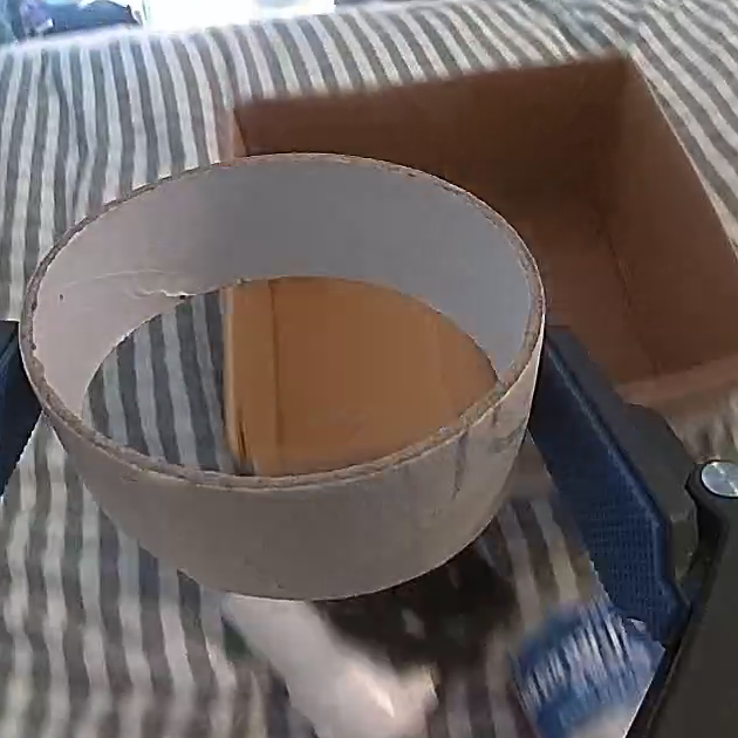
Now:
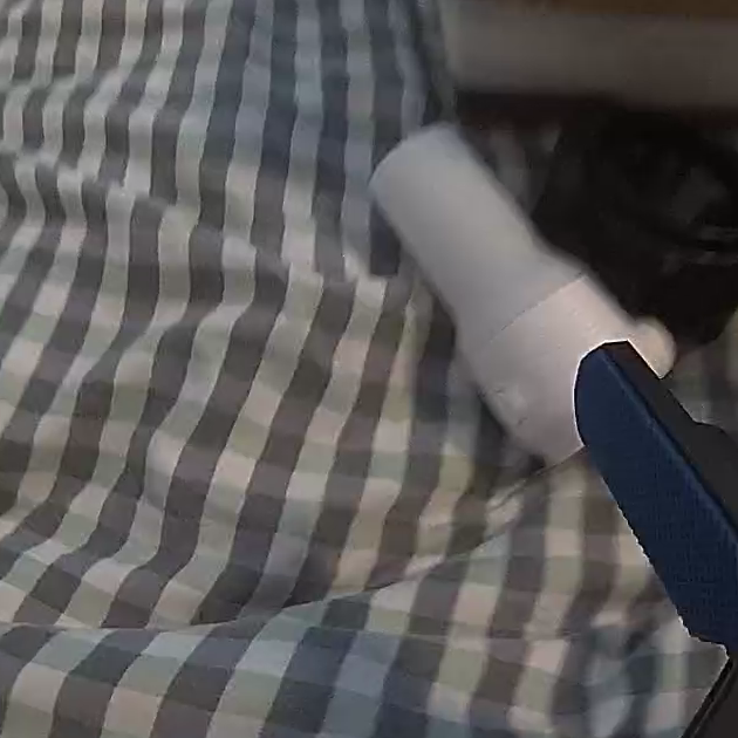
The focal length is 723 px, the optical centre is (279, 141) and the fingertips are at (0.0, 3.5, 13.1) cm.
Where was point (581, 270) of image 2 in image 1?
[366, 649]
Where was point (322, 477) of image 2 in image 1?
out of view
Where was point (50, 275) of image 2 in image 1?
[16, 684]
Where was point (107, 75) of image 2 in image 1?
[15, 519]
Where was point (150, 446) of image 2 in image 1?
out of view
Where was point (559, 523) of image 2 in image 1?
out of view
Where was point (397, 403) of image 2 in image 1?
out of view
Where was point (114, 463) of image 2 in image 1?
out of view
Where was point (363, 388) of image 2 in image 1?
[232, 732]
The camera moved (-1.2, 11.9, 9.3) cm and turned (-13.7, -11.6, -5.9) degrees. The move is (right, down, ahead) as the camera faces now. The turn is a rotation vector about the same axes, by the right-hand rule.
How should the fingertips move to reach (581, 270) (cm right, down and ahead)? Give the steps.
Same point in image 1: (366, 649)
Lens distortion: too large to triangulate
Depth by eye ≈ 18.2 cm
Right of the camera ≈ 8.2 cm
Down from the camera ≈ 3.5 cm
From the fingertips = (right, down, depth) − fingertips = (8.2, 3.5, 18.2) − (0.0, 3.5, 13.1) = (8.2, 0.0, 5.1) cm
Between the fingers? no
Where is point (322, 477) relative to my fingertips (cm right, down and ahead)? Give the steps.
Same point in image 1: out of view, so can't triangulate
Depth by eye ≈ 17.0 cm
Right of the camera ≈ 1.1 cm
Down from the camera ≈ 8.6 cm
From the fingertips = (right, down, depth) − fingertips = (1.1, 8.6, 17.0) − (0.0, 3.5, 13.1) = (1.1, 5.1, 3.9) cm
Between the fingers? no
